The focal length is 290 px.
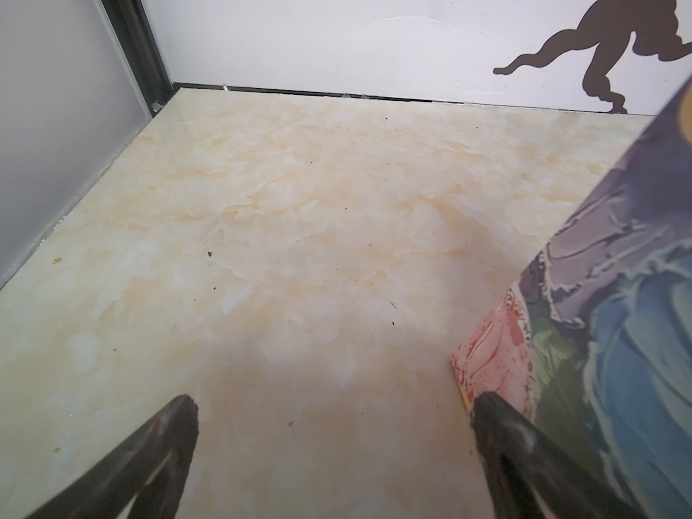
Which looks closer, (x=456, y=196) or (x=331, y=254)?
(x=331, y=254)

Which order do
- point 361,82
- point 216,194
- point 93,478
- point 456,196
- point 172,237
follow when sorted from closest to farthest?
point 93,478, point 172,237, point 216,194, point 456,196, point 361,82

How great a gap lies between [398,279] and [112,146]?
1.212 feet

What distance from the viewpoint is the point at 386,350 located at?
17.8 cm

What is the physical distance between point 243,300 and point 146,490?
0.385 feet

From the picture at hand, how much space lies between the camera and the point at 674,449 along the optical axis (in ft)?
0.219

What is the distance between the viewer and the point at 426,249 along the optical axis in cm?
22.8

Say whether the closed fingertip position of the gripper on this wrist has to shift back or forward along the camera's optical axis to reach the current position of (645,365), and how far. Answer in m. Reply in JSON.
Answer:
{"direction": "back", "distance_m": 0.022}

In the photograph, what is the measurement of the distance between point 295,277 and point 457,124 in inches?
10.74

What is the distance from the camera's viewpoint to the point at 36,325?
0.169m

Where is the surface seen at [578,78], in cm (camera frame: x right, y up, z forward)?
(30.3, 22.1, 38.4)

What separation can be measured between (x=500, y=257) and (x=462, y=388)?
10.8cm

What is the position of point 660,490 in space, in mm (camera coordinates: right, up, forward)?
(69, -48, 69)

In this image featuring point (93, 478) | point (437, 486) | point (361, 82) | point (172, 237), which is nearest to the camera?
point (93, 478)

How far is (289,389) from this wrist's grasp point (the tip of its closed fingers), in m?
0.073

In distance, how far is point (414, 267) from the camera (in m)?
0.217

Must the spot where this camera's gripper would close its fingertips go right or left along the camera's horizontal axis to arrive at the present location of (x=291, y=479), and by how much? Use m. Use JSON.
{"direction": "left", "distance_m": 0.021}

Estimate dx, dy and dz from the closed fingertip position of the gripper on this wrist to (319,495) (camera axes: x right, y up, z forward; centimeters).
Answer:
(-0.7, -5.3, 4.0)

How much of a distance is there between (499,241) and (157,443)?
0.245 metres

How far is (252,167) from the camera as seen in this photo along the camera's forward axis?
272 millimetres

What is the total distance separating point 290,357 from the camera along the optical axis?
0.561 ft

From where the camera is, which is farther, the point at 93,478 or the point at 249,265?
the point at 249,265

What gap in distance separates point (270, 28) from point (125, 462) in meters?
0.424

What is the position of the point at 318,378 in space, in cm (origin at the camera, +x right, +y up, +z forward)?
(-1.6, -6.2, 16.5)

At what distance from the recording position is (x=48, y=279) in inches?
7.36

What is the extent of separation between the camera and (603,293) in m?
0.088

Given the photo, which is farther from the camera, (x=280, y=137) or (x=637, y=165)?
(x=280, y=137)
